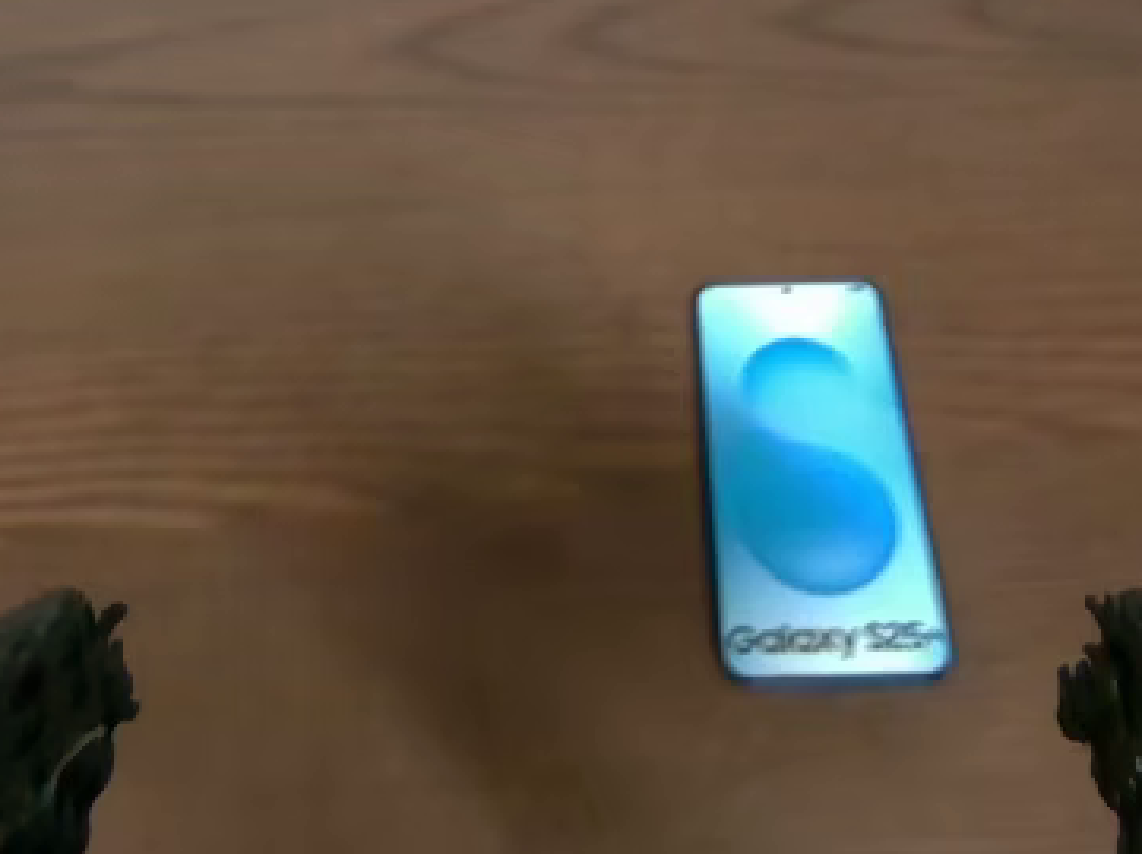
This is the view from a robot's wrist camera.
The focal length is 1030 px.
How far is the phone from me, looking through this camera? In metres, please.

The depth is 0.339 meters.

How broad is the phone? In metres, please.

About 0.074 meters, judging by the image.

